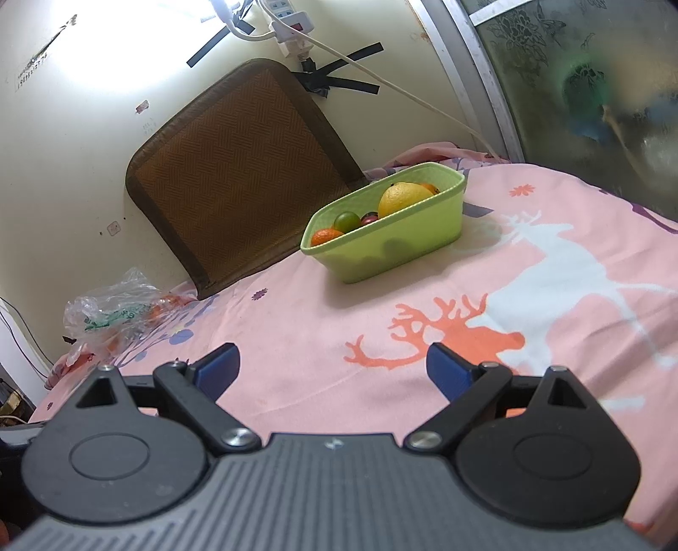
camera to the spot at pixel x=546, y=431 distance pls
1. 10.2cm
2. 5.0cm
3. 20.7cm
2. 5.0cm
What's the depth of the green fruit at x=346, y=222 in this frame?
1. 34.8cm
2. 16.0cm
1. 34.8cm
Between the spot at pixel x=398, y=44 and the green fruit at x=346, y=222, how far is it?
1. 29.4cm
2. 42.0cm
2. 42.0cm
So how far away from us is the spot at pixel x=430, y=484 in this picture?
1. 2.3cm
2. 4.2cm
2. 4.2cm
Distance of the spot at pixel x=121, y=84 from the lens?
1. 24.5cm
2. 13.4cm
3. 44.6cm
3. 44.6cm
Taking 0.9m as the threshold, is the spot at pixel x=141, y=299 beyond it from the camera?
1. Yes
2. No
2. No
